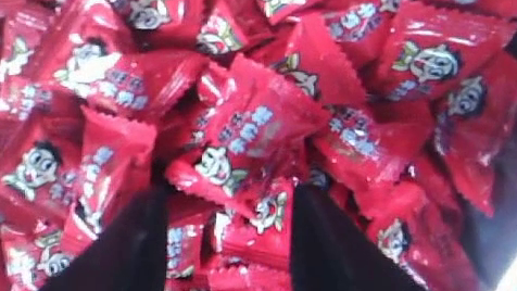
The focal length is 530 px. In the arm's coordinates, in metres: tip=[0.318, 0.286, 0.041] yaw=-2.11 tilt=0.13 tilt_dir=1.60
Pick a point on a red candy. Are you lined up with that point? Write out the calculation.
Red candy: at (477, 114)
Spot straight below the gripper: (239, 170)
Gap right in the image ≈ 0.059 m
Gap up in the image ≈ 0.017 m
Image right, in the arm's axes = (cos(yaw), sin(yaw)) = (cos(-2.11), sin(-2.11)) = (-0.513, -0.858)
Image up, in the arm's axes = (-sin(yaw), cos(yaw)) = (0.858, -0.513)
Move = gap right × image right + gap up × image up = 0.059 × (-0.513, -0.858) + 0.017 × (0.858, -0.513) = (-0.016, -0.059) m
New position = tip + move = (0.318, 0.286) + (-0.016, -0.059) = (0.302, 0.227) m
Distance to move = √((-0.016)² + (-0.059)²) = 0.061 m
Lined up (within 0.02 m)? 0.061 ≥ 0.02, so no
